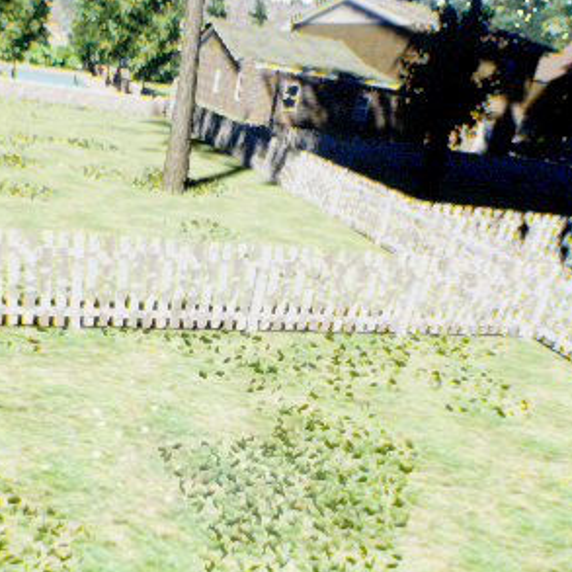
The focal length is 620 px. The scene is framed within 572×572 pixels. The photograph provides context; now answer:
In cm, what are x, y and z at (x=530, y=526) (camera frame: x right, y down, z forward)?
(225, 227, 596)

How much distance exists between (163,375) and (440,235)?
7.94 m

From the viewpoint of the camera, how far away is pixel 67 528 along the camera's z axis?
15.0 feet

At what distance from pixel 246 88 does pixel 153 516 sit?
38.5 metres

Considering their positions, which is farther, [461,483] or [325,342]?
[325,342]

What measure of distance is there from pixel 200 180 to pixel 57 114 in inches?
512

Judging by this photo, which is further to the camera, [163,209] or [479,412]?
[163,209]

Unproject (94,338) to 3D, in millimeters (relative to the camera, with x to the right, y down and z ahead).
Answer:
(-2487, 687, 7782)

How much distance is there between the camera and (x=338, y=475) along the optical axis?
6.01 m

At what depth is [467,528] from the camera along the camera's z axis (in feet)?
18.8

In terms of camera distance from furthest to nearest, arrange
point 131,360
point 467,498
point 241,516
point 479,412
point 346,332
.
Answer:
point 346,332
point 479,412
point 131,360
point 467,498
point 241,516

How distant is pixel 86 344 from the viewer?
298 inches

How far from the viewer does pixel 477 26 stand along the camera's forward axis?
20893 millimetres

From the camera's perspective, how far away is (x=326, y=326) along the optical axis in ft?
30.8

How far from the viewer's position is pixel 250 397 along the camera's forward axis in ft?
23.5

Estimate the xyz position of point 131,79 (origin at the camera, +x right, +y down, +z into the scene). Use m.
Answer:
(-16.14, -20.94, 65.11)

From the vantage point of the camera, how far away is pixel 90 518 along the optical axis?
15.5 ft

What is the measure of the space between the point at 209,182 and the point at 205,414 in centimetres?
1342

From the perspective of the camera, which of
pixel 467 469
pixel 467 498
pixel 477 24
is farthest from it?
pixel 477 24

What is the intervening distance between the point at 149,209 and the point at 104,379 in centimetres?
846

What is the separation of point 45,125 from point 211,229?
46.3 ft

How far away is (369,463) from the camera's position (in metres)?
6.38
